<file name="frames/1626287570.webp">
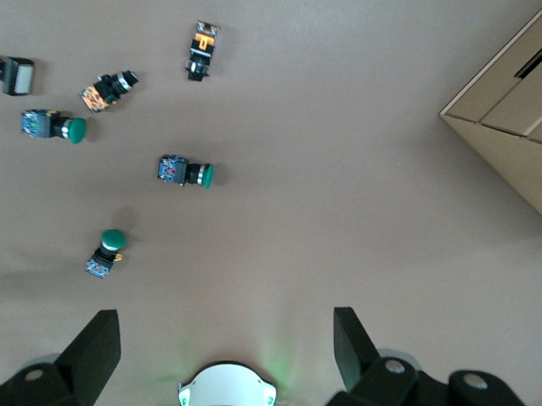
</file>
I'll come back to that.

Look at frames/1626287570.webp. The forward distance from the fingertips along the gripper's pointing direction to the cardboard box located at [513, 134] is 23.8 centimeters.
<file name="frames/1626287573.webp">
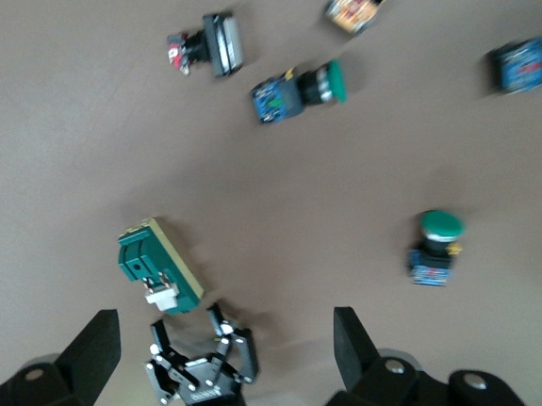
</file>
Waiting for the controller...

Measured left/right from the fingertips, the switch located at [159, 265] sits 8.9 centimeters left.
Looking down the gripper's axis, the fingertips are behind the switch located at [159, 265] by 24.0 centimeters.
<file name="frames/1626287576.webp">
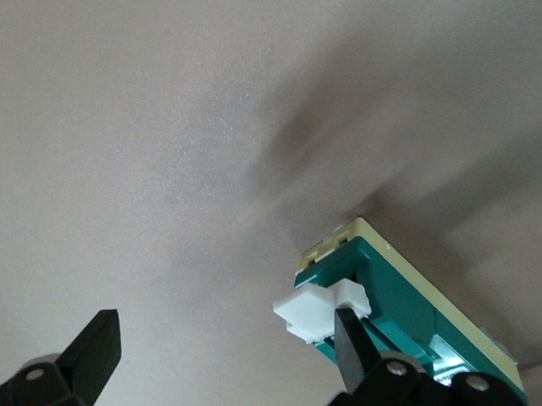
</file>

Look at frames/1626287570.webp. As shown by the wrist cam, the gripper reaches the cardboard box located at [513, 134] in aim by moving up.
